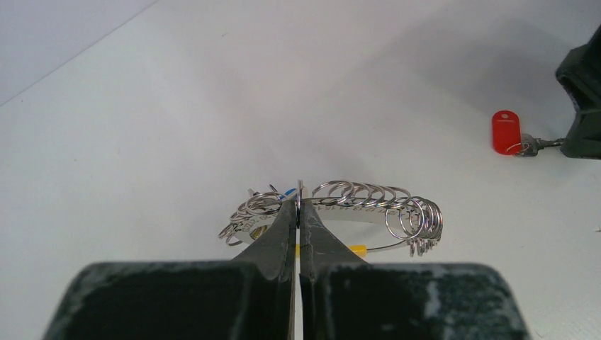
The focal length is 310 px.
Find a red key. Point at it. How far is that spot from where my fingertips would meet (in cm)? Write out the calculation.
Where the fingertips would meet: pixel (298, 208), depth ≈ 14.9 cm
Red key: pixel (506, 120), depth ≈ 28.7 cm
Forward = object depth − fingertip depth = 28.7 − 14.9 = 13.8 cm
Right of the fingertips ≈ 19.5 cm
Down from the fingertips ≈ -6.7 cm
Distance = √(forward² + right² + down²) = √(13.8² + 19.5² + (-6.7)²) = 24.8 cm
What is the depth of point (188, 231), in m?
0.329
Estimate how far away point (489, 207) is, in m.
0.263
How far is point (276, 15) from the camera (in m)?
0.433
